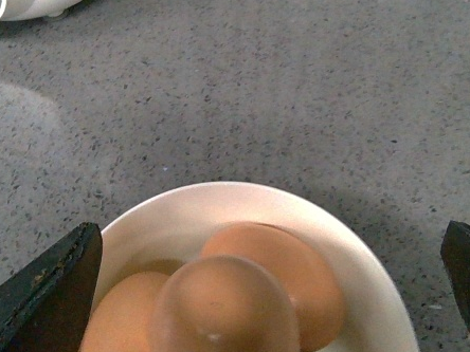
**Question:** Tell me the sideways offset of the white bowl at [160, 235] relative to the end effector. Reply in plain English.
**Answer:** 34 millimeters left, roughly.

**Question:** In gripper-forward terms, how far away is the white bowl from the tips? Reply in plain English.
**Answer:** Roughly 43 millimeters.

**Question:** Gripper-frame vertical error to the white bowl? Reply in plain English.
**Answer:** Go 40 millimeters down.

